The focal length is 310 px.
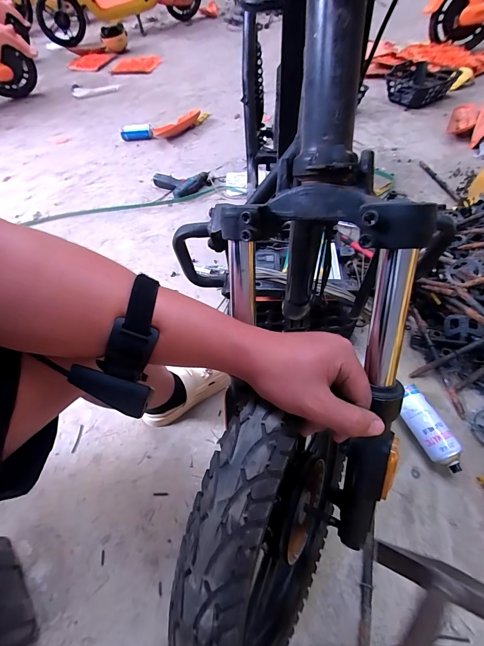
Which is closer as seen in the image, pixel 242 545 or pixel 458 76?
pixel 242 545

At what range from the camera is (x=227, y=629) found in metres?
0.229

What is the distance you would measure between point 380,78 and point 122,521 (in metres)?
2.926

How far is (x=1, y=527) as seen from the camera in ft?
2.268

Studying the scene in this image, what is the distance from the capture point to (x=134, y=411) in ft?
0.909

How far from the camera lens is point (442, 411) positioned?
77.7cm

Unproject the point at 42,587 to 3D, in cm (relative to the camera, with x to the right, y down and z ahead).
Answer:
(-40.1, 53.1, 63.3)

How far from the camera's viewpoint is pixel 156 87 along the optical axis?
226.5cm

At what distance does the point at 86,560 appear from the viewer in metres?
0.644

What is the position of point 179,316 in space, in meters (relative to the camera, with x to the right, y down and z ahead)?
(-0.054, -0.005, 0.268)

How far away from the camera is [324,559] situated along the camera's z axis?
2.041ft

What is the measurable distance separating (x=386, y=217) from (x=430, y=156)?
5.569ft

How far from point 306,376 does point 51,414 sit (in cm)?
30.4

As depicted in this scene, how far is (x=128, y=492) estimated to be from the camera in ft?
2.318

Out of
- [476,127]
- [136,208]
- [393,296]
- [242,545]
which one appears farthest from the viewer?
[476,127]

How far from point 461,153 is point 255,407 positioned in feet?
5.973

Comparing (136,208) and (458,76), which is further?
(458,76)

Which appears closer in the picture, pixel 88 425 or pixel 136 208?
pixel 88 425

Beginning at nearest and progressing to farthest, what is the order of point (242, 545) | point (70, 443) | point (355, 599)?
point (242, 545)
point (355, 599)
point (70, 443)

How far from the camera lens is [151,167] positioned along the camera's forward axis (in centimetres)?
152.8

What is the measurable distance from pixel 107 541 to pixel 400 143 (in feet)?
6.624

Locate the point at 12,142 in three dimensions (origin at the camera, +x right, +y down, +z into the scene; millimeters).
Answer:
(-1477, -1160, 1990)

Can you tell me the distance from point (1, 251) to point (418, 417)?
30.94 inches
